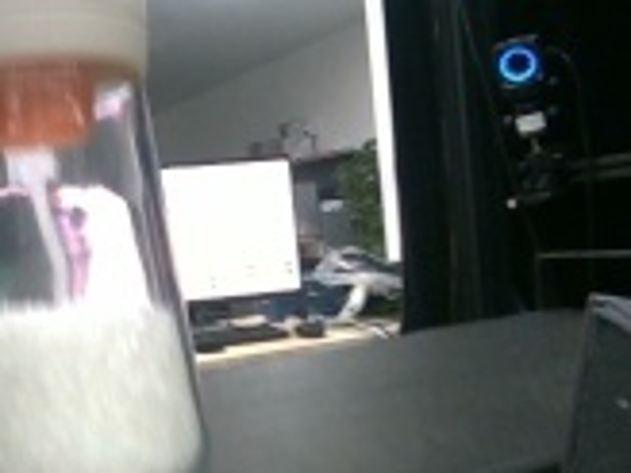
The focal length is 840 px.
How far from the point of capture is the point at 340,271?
204.6 centimetres

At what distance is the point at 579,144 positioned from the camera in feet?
4.435

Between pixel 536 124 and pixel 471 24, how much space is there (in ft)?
0.600

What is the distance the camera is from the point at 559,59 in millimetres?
1364

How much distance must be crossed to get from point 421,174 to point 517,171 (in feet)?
0.472

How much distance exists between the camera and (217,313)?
80.53 inches

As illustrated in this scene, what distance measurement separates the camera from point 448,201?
137.1cm

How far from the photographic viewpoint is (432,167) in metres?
1.378

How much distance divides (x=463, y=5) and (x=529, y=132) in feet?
0.715

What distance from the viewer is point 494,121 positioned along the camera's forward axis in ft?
4.522

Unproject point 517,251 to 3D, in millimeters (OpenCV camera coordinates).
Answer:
(306, 26, 1381)

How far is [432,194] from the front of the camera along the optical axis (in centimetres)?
137.9

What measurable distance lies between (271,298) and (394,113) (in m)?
0.789

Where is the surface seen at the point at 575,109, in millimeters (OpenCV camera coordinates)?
(380, -189, 1356)

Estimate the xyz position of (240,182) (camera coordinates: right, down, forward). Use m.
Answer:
(-0.188, -0.130, 2.044)

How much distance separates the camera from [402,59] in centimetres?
137.6
